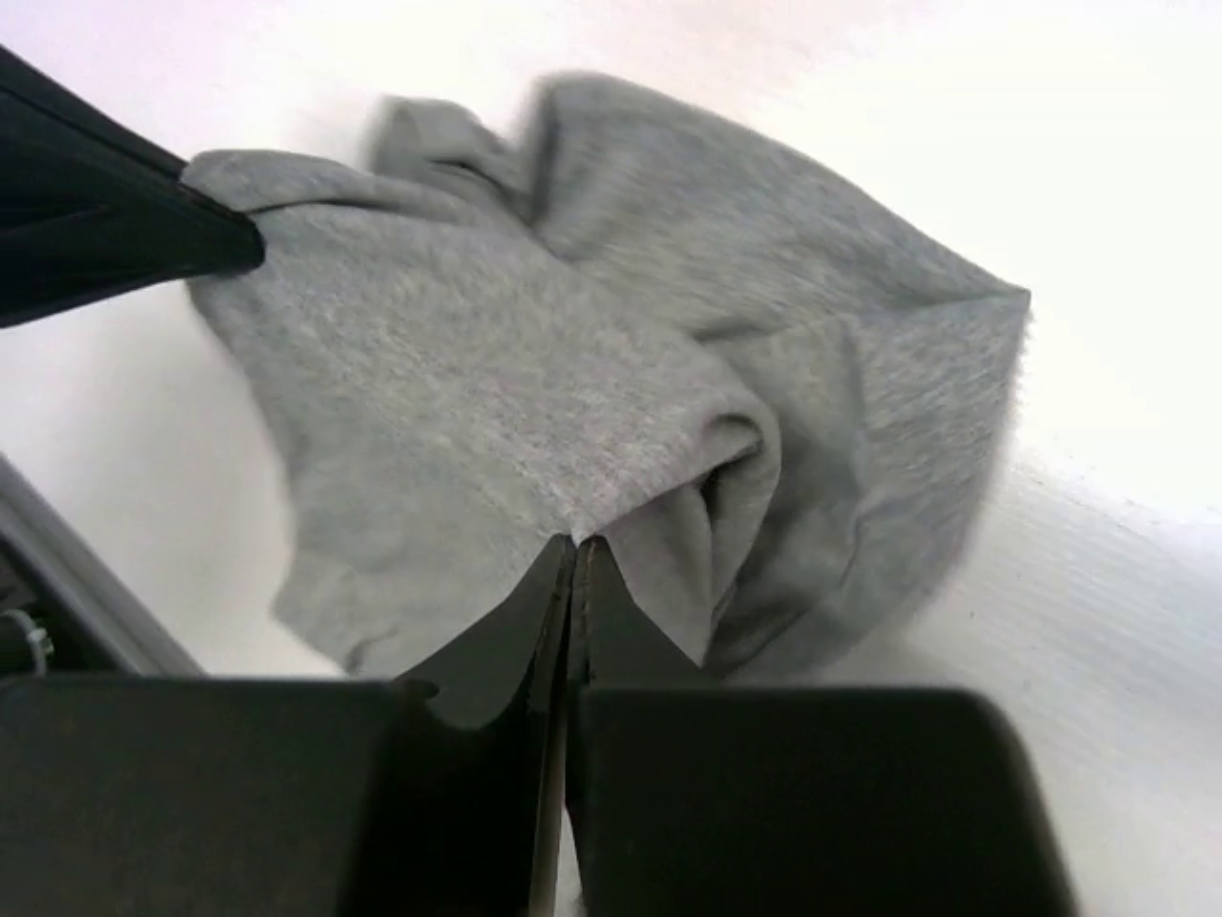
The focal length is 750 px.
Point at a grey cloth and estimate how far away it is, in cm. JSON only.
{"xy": [634, 325], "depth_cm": 21.1}
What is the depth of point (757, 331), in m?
0.245
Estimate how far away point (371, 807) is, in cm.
3.2
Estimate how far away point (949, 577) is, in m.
0.223
